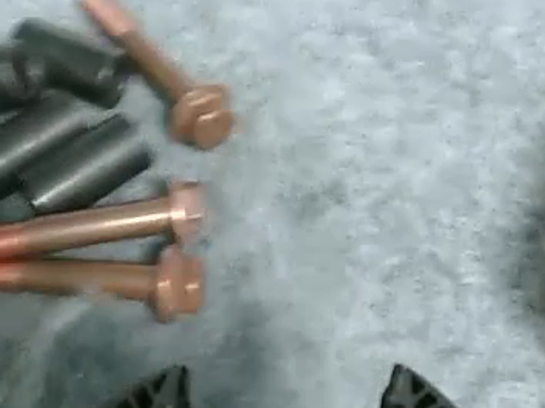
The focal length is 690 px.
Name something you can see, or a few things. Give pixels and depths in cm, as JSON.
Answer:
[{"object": "sleeves", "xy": [22, 142], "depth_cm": 18.5}]

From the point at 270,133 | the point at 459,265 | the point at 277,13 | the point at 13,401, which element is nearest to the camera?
the point at 13,401

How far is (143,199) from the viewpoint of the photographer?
0.18 meters

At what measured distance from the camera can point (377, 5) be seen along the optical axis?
0.761 feet

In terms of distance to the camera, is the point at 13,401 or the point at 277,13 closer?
the point at 13,401

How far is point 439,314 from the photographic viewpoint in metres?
0.18

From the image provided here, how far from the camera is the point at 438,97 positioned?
0.21 metres

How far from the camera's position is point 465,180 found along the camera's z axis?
19.8 centimetres

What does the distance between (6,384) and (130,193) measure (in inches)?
2.37

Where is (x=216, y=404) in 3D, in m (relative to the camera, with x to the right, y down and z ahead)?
(-0.013, 0.048, 0.163)

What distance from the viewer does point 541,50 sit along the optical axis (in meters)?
0.22

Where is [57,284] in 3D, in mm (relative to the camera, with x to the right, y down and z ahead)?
(-54, 20, 172)

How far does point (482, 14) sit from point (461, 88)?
0.03m

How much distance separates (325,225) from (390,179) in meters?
0.02

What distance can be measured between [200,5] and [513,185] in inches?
4.42

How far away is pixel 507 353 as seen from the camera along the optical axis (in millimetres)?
172

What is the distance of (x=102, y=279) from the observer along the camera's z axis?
171 mm

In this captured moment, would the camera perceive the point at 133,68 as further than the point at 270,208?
Yes
